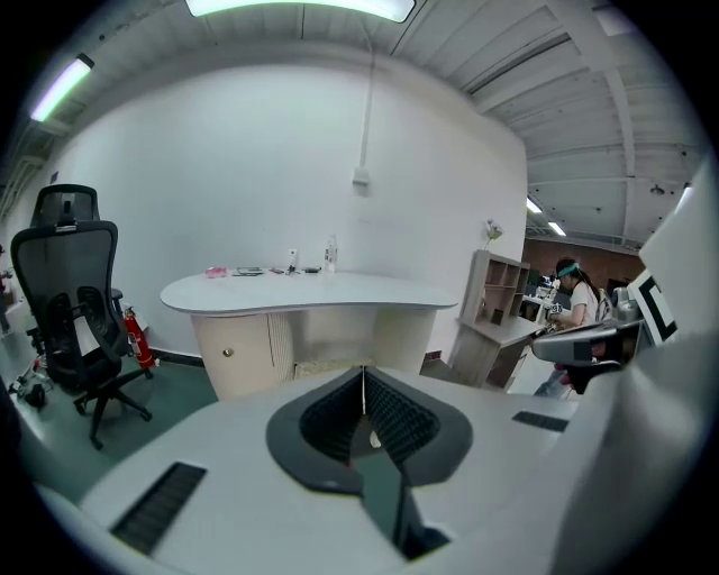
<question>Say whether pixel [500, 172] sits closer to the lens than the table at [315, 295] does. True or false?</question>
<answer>False.</answer>
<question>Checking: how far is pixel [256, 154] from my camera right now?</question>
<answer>69.8 centimetres.</answer>
